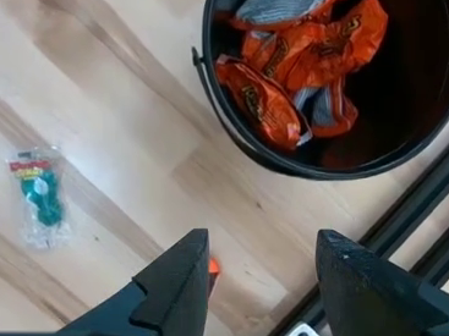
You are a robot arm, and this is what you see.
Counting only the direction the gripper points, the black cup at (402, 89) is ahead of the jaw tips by 6.7 inches.
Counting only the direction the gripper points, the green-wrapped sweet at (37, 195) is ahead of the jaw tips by 6.7 inches.
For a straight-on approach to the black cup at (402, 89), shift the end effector 3.9 inches to the right and 0.9 inches up.
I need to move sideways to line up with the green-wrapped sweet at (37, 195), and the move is 6.0 inches to the left.
